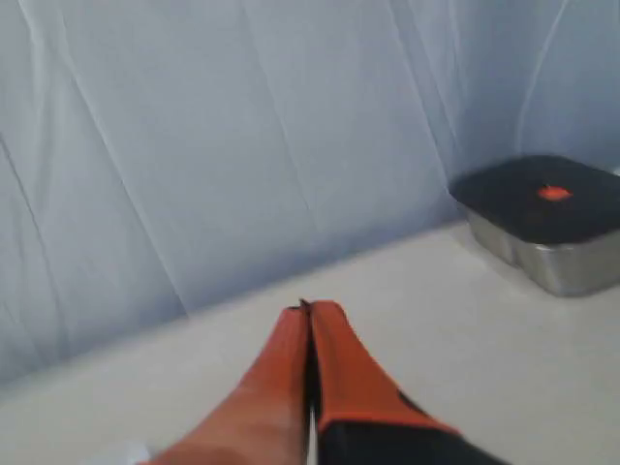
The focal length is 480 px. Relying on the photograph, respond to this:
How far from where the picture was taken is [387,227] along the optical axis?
2.489 ft

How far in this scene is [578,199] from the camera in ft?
1.66

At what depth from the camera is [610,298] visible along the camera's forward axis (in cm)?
45.8

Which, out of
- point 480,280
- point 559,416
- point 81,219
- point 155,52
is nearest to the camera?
point 559,416

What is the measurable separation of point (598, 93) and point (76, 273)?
2.733 feet

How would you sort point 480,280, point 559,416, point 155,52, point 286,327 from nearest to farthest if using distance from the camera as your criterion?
point 286,327
point 559,416
point 480,280
point 155,52

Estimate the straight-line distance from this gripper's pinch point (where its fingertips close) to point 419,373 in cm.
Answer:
36.3

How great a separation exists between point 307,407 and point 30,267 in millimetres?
763

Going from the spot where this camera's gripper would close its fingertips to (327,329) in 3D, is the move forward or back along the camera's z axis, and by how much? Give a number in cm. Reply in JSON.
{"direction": "back", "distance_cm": 1.9}

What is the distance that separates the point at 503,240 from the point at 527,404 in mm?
216

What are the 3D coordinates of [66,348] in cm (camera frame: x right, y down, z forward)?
(-39.0, 21.8, 77.7)

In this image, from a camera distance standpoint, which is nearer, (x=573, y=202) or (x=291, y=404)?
(x=291, y=404)

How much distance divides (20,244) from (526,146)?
775 millimetres

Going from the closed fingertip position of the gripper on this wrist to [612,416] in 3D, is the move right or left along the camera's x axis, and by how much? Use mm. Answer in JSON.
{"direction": "right", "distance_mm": 217}

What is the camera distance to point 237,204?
72.2 cm

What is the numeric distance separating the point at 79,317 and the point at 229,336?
291 millimetres

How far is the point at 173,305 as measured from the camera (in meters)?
0.77

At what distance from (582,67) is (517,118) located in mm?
113

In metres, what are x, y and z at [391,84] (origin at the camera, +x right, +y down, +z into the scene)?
(0.119, -0.184, 0.685)

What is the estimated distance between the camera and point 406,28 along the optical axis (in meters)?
0.66

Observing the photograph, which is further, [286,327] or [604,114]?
[604,114]

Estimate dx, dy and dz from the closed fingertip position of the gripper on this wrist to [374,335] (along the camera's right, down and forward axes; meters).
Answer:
(0.070, 0.101, 0.404)

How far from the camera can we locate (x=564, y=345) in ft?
1.39

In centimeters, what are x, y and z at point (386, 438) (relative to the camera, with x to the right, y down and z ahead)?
(1.0, 3.0, 6.4)

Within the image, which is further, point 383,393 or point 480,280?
point 480,280

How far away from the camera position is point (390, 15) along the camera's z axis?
65.4 centimetres

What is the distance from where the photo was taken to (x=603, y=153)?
751 mm
